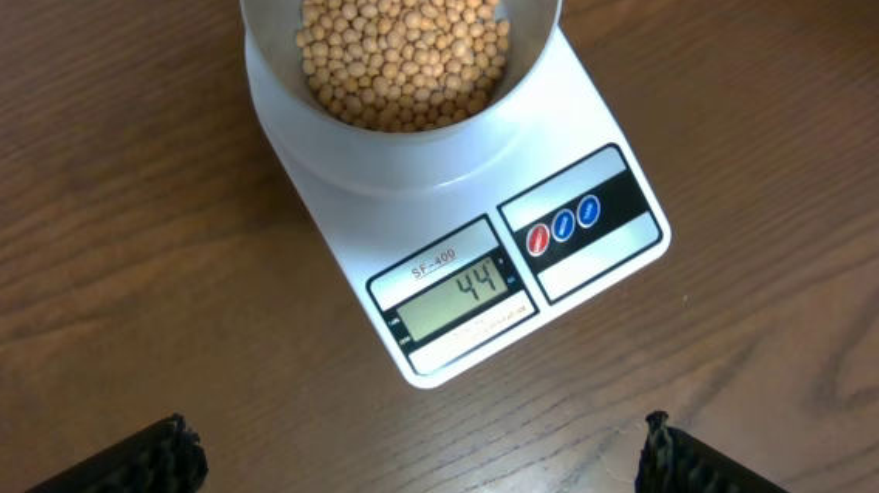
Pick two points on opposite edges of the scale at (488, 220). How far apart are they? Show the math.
True size ≈ 15.0 cm
Edge pixels: (313, 216), (584, 73)
Size in pixels = sqrt((584 - 313)^2 + (216 - 73)^2) = 306 px
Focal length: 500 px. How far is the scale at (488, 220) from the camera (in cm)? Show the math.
Distance = focal length * true size / size in pixels = 500 * 15.0 / 306 = 24.5 cm
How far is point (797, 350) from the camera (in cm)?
26.2
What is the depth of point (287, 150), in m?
0.232
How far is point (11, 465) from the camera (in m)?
0.253
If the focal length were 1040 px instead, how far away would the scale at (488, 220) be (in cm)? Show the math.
Distance = focal length * true size / size in pixels = 1040 * 15.0 / 306 = 51.0 cm
